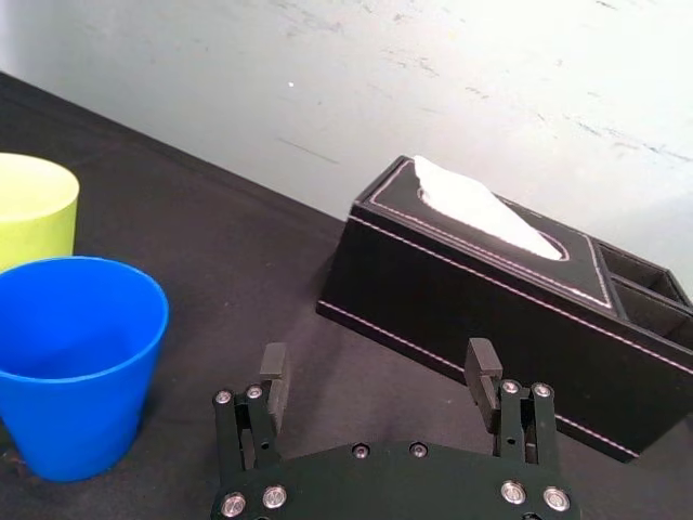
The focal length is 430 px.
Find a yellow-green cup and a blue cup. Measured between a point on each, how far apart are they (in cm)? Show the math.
Yellow-green cup: at (39, 190), depth ≈ 22.4 cm
Blue cup: at (82, 320), depth ≈ 19.0 cm
Offset across the image ≈ 7.8 cm
Depth offset = 22.4 - 19.0 = 3.4 cm
Total distance = √(offset across the image² + depth offset²) = √(7.8² + 3.4²) = 8.5 cm
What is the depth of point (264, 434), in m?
0.14
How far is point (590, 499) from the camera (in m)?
0.26
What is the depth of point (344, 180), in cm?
70.1
